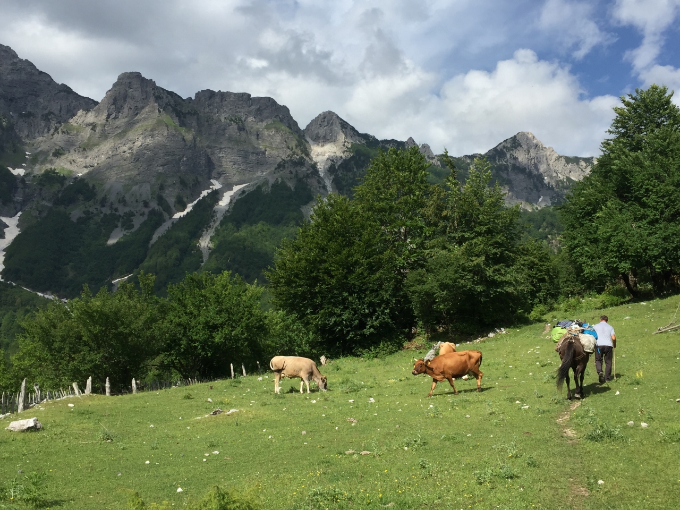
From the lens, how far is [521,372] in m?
23.6

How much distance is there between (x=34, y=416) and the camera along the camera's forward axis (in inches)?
810

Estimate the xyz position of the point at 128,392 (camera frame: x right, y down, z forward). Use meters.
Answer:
(-18.04, 11.73, 40.16)

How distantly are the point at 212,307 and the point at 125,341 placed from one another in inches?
328

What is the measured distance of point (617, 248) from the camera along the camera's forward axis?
3738 cm

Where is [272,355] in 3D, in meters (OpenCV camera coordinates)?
(-8.49, 12.71, 59.34)

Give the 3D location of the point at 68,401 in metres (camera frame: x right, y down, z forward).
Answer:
(-14.06, 7.61, 24.36)

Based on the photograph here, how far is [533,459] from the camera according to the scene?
10742 millimetres

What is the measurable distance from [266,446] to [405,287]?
29.4m

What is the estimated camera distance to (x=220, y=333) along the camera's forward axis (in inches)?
1746

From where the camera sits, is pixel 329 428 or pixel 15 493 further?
pixel 329 428

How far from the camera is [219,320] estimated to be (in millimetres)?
45312

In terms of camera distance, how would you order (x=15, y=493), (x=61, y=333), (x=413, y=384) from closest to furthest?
1. (x=15, y=493)
2. (x=413, y=384)
3. (x=61, y=333)

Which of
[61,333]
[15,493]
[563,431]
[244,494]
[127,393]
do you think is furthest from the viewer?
[61,333]

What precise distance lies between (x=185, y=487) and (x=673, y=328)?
1028 inches

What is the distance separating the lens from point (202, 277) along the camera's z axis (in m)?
53.2

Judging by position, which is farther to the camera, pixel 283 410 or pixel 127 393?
pixel 127 393

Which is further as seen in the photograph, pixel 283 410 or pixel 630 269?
pixel 630 269

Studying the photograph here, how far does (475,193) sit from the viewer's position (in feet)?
143

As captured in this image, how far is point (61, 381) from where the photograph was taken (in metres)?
44.4

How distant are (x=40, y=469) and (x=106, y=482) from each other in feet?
9.12

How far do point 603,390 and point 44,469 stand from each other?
61.3 ft

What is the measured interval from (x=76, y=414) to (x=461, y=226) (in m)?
33.7
